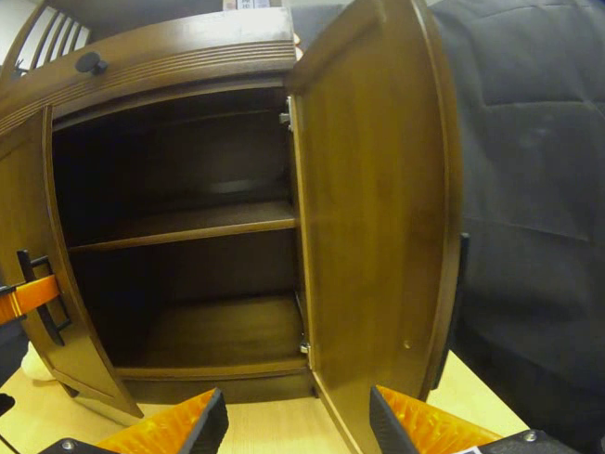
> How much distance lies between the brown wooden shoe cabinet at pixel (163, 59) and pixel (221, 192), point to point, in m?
0.103
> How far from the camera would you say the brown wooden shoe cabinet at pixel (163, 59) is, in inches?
3.2
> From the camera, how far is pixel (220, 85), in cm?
8.8
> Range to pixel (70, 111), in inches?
3.1
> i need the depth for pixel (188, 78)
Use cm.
8.3
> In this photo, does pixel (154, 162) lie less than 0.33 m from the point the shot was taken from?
Yes.
